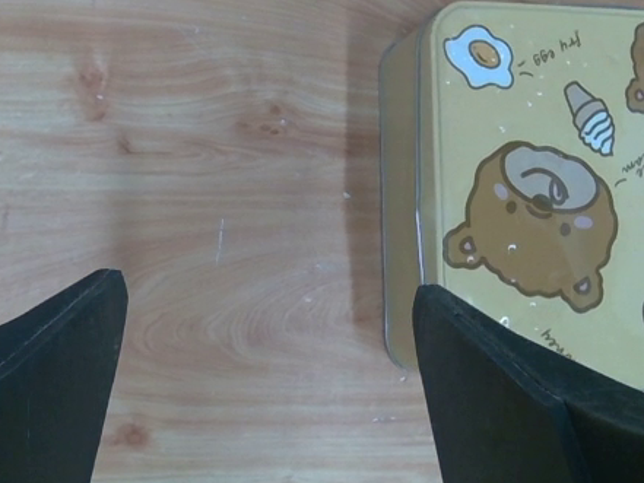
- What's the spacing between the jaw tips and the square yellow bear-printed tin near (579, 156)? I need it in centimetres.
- About 21.0 cm
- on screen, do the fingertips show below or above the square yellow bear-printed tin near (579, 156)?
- Below
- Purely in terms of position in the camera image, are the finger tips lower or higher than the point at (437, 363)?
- Higher
